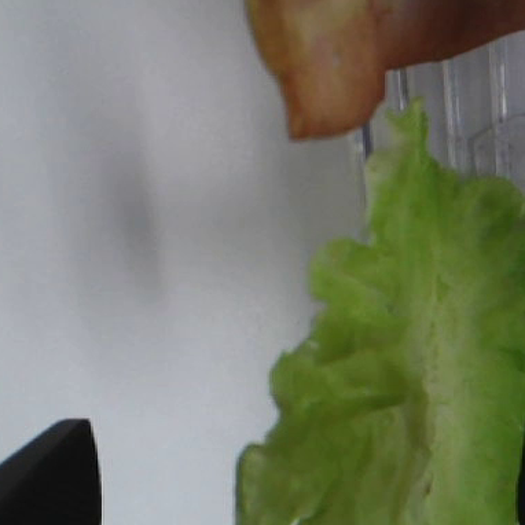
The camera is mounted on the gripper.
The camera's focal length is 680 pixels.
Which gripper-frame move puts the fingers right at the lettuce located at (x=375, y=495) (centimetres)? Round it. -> right by 1, down by 0, back by 0
